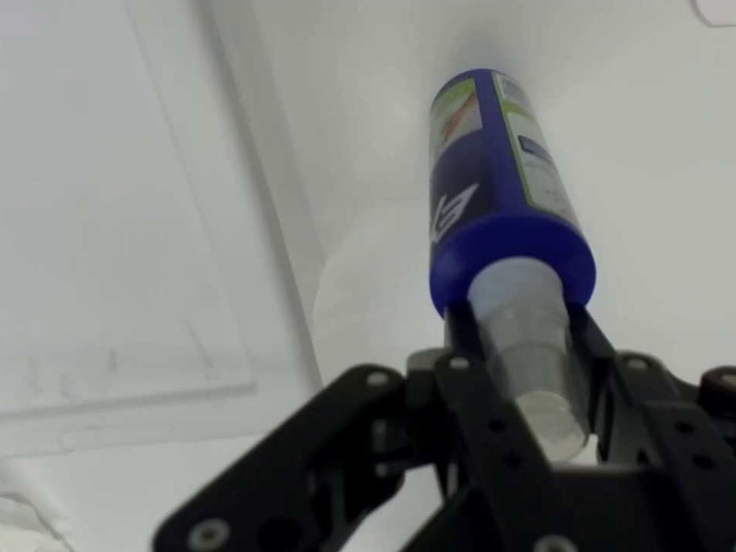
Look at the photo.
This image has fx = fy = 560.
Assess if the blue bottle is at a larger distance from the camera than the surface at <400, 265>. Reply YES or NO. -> NO
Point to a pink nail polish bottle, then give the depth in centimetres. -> I don't see any pink nail polish bottle in this image.
